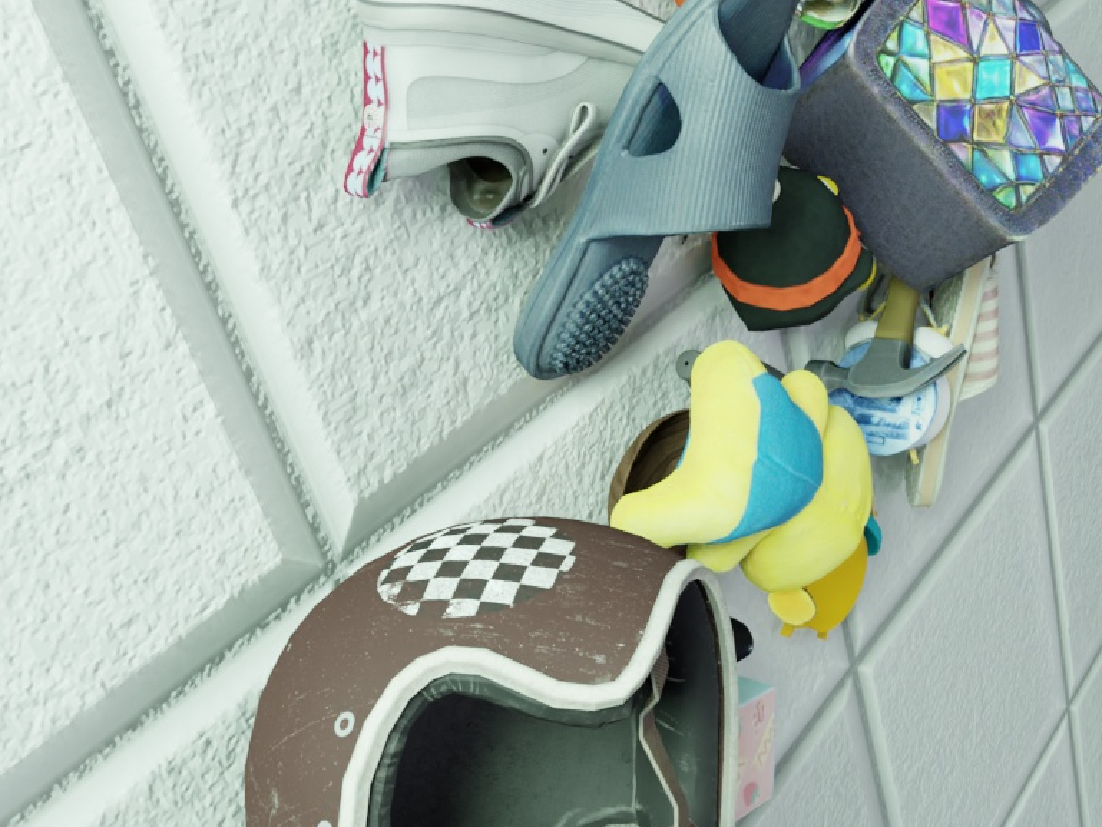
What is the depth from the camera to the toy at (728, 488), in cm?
83.3
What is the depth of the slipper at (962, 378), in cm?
107.5
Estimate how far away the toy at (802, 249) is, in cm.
84.8
